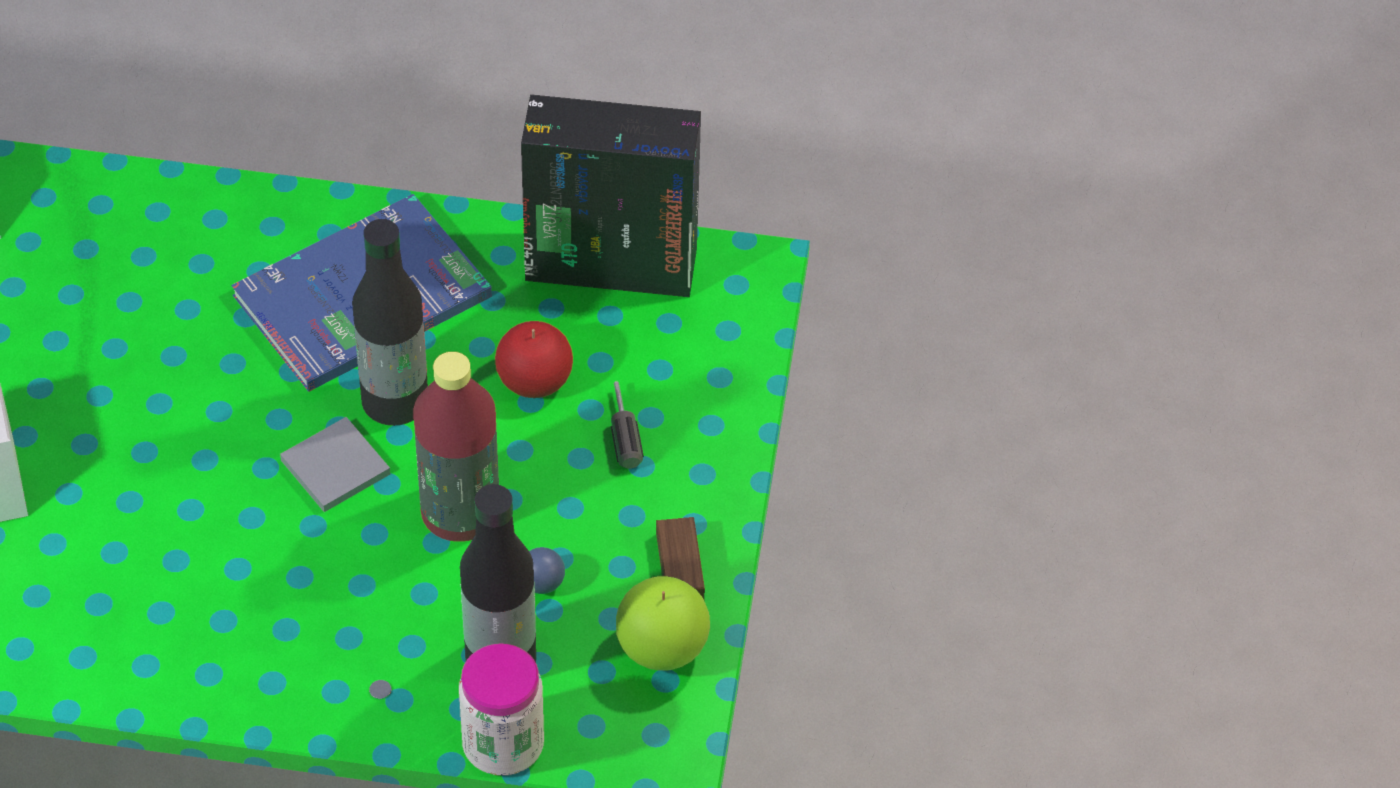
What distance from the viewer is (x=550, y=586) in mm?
2944

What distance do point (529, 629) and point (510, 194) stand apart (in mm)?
1387

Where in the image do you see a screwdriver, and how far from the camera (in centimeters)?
(626, 435), 304.3 centimeters

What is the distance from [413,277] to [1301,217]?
1.428 meters

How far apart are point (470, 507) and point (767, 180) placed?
4.326 feet

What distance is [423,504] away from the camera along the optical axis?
2.984 meters

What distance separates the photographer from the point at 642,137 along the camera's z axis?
3028mm

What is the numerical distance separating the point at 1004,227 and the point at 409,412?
4.205 feet

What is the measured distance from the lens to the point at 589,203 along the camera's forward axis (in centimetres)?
307.6

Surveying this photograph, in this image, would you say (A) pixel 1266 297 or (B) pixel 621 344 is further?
(A) pixel 1266 297

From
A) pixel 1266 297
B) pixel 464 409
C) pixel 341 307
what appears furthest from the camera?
pixel 1266 297

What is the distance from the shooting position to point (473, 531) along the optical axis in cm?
299.0

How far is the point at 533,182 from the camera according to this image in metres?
3.062

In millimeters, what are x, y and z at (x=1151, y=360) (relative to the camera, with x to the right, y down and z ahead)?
(527, -39, 4044)

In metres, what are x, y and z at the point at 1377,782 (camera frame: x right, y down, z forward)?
(0.724, 0.415, 3.705)

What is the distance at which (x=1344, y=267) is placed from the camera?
13.568ft

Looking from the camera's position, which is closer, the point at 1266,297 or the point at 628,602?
the point at 628,602

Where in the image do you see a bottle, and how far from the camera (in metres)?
(497, 578), 2.789 metres

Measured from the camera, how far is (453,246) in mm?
3178
